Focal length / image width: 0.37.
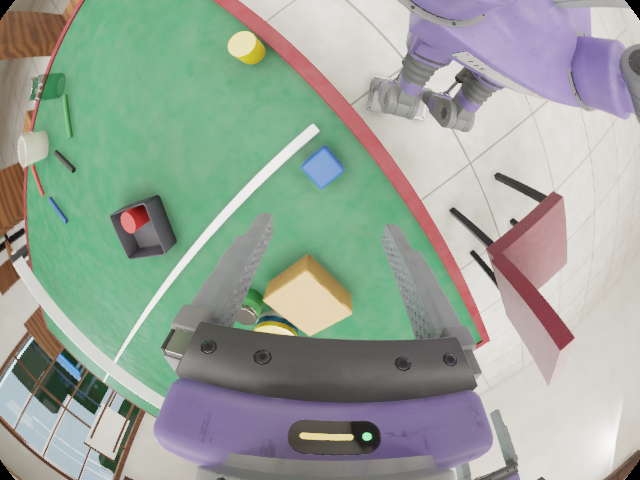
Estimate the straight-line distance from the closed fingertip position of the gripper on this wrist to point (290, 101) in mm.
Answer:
244

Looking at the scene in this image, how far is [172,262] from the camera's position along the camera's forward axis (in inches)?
17.82

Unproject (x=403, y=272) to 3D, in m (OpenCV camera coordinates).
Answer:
(0.045, 0.018, 0.120)

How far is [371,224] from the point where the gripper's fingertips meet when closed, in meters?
0.241

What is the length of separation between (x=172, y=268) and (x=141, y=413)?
15.656 feet

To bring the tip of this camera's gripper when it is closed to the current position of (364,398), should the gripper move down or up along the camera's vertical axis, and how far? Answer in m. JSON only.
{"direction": "down", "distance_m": 0.045}

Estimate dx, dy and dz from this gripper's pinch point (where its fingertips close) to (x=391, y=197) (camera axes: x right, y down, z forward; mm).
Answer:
(112, -62, 201)

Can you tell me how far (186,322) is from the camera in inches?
2.66

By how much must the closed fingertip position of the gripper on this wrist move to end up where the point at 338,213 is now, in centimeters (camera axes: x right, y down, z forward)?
(2.5, -3.6, 21.9)

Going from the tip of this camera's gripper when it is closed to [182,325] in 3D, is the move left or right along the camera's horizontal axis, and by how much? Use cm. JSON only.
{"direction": "left", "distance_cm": 5.3}

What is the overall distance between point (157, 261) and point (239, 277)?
49.5 cm

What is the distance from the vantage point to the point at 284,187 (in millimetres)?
369

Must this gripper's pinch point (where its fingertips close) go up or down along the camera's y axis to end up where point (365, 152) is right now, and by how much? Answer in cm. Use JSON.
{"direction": "up", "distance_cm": 12.6}

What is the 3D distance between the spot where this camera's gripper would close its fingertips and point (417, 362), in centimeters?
12.3

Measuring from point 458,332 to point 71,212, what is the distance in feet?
2.777

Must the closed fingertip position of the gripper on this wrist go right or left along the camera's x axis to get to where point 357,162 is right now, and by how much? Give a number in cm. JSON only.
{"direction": "right", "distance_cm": 5.2}

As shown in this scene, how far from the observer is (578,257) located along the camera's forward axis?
4.148ft

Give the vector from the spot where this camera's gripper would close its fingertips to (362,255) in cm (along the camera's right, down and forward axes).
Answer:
(7.2, 3.7, 25.6)

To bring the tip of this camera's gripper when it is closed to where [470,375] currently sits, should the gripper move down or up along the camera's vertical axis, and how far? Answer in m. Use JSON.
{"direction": "down", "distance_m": 0.046}

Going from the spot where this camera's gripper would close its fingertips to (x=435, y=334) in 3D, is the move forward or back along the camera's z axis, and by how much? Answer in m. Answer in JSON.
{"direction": "back", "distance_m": 0.091}
